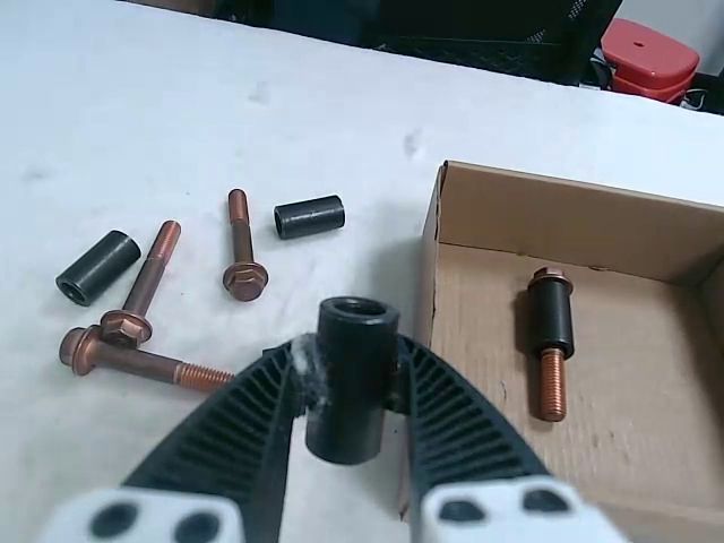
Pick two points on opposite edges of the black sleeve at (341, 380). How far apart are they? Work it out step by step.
True size ≈ 2.3 cm
Edge pixels: (300, 378), (392, 383)
Size in pixels = √((392 − 300)² + (383 − 378)²) = 92 px
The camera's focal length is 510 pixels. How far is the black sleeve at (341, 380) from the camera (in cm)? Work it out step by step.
Depth = focal length × true size / size in pixels = 510 × 2.3 / 92 = 12.8 cm
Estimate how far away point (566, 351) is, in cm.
23.1
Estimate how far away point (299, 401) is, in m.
0.119
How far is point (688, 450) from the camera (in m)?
0.219
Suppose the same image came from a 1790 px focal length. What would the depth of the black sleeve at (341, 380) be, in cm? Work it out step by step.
Depth = focal length × true size / size in pixels = 1790 × 2.3 / 92 = 44.8 cm
